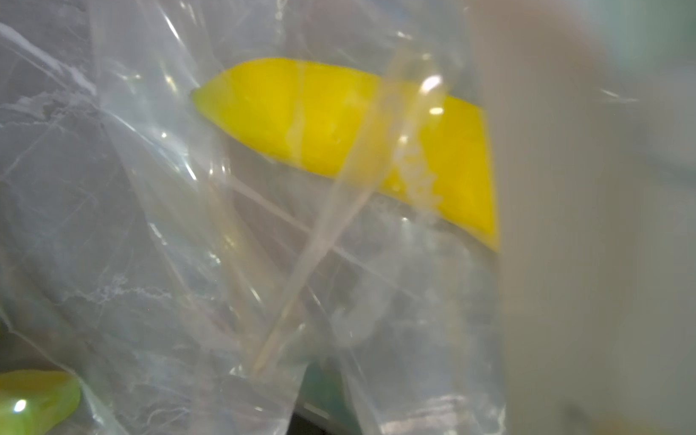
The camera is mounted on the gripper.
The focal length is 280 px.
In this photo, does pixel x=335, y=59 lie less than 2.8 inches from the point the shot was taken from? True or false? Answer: false
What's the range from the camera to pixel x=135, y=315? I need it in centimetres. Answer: 11.4 centimetres
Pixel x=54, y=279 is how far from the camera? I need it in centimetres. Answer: 11.3 centimetres
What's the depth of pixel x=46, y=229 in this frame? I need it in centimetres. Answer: 11.3 centimetres
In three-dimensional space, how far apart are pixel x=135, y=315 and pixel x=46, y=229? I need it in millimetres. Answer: 53 millimetres
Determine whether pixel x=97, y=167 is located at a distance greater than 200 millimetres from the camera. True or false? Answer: false
